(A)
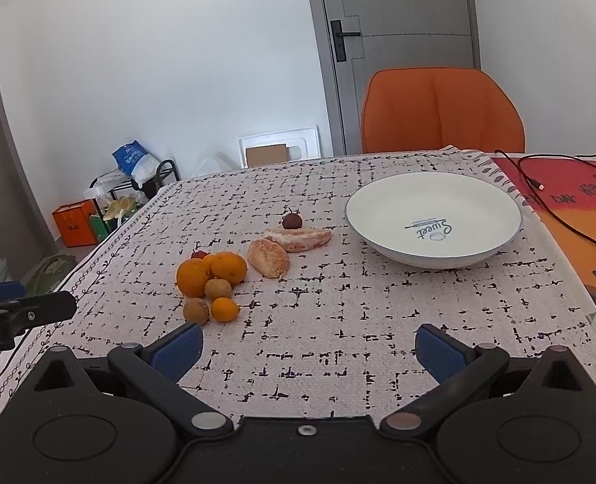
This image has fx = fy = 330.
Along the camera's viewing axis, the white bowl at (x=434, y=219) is 15.5 inches out.
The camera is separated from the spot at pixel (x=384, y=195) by 16.8 inches.
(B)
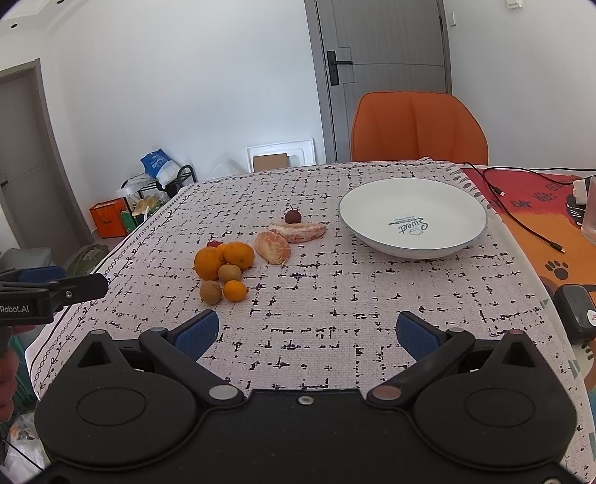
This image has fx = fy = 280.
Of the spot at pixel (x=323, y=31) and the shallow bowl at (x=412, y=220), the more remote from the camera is the spot at pixel (x=323, y=31).
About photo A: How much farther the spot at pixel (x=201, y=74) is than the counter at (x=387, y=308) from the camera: 55.8 inches.
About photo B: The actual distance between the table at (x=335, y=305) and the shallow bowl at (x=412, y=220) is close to 7.6 inches.
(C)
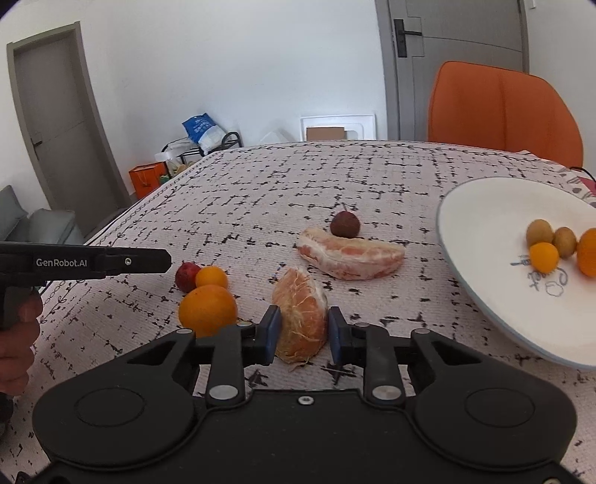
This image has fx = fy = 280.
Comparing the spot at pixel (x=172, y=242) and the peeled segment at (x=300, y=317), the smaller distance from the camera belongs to the peeled segment at (x=300, y=317).
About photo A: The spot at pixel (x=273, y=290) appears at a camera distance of 13.4 inches.
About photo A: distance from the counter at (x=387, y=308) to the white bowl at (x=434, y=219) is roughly 6.4 inches
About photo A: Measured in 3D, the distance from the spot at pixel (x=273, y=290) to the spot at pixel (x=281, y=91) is 64.9 inches.
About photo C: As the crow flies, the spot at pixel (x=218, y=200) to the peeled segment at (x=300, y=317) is 9.8 inches.
